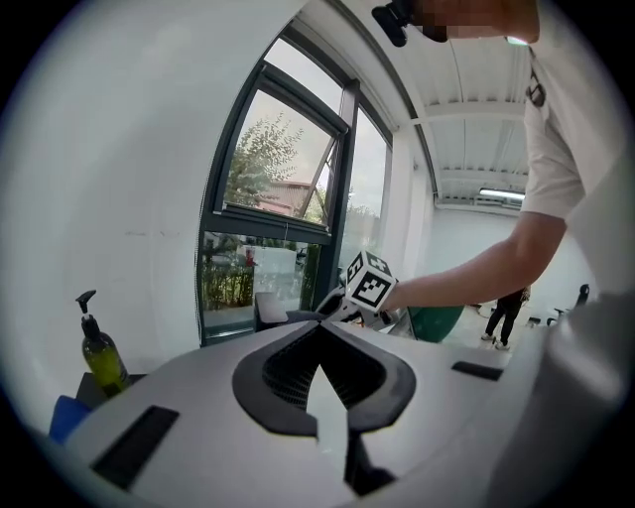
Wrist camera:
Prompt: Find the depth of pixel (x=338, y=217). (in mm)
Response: Seen from the camera, pixel (x=338, y=217) lies at a depth of 962 mm.

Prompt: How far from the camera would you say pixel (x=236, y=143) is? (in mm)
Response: Pixel (x=236, y=143) sits 490 mm from the camera.

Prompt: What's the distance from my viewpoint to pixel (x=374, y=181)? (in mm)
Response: Pixel (x=374, y=181) is at a depth of 1587 mm.

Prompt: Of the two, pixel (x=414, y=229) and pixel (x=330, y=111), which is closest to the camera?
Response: Between pixel (x=414, y=229) and pixel (x=330, y=111), the one that comes first in depth is pixel (x=330, y=111).

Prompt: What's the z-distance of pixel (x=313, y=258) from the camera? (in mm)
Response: As far as I can tell, pixel (x=313, y=258) is 1097 mm from the camera.

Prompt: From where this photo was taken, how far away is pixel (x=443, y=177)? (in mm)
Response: The camera sees pixel (x=443, y=177) at a depth of 2354 mm.

